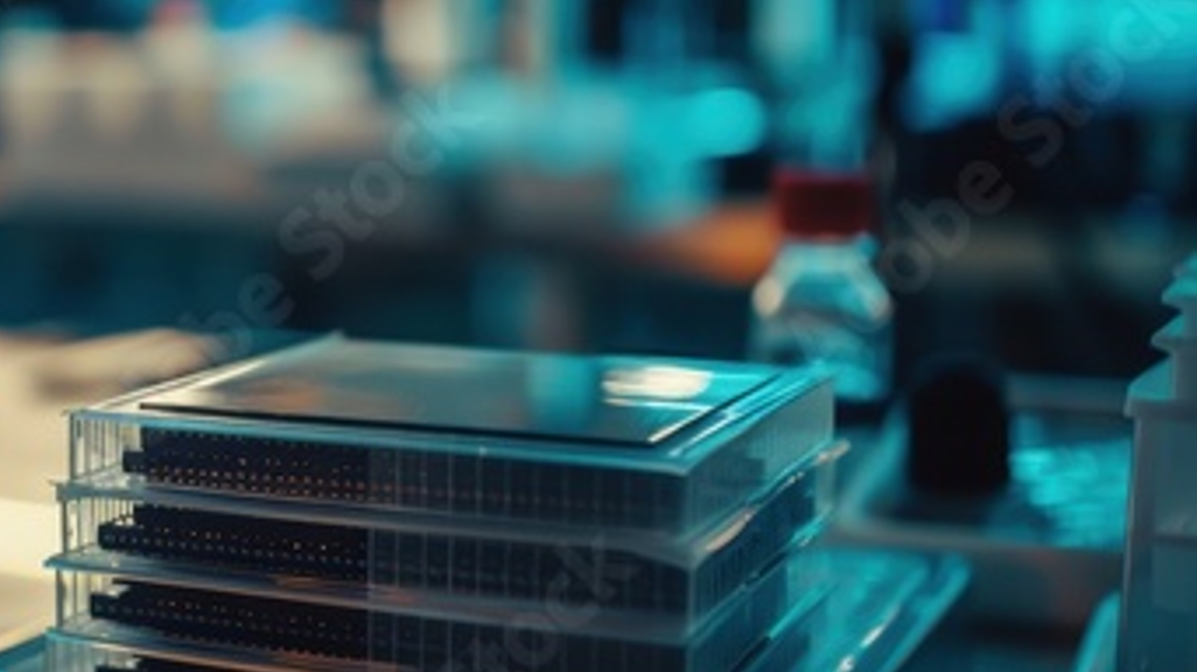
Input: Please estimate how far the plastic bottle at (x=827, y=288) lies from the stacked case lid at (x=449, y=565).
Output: about 41.1 cm
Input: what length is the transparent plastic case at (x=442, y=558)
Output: about 14.3 cm
